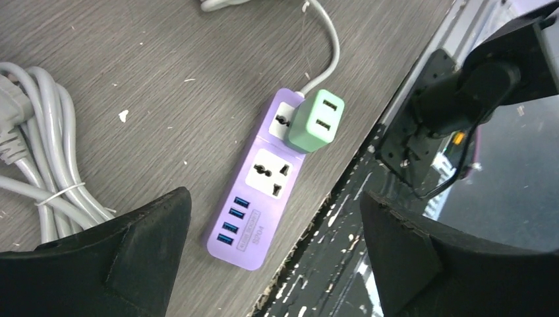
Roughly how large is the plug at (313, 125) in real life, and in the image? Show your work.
True size ≈ 5.4 cm
Endpoints: (301, 152), (330, 93)
Apparent size = √((330 - 301)² + (152 - 93)²) = 66 px
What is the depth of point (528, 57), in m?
0.23
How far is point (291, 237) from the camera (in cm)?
27.4
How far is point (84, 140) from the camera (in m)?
0.22
